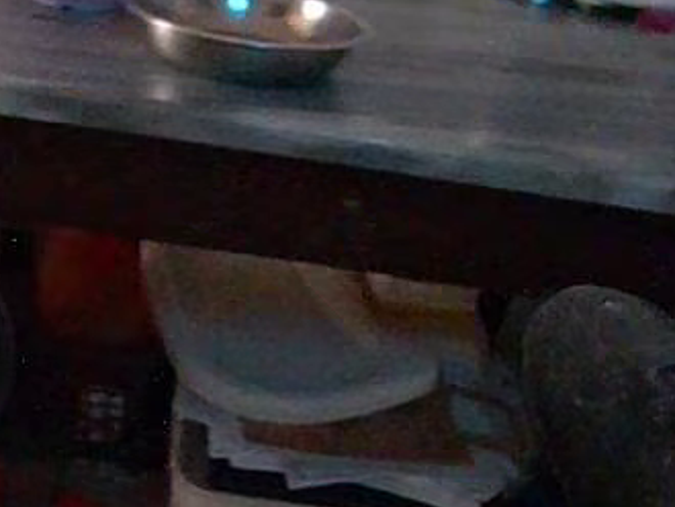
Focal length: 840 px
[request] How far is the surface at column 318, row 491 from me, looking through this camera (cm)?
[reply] 87.2cm
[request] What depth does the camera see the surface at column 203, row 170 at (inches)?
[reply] 17.0in
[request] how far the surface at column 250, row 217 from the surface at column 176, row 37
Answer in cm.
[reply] 10.4cm
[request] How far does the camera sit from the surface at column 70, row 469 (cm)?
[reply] 106.9cm
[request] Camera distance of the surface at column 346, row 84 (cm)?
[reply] 48.1cm
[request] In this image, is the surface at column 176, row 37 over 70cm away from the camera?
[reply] no
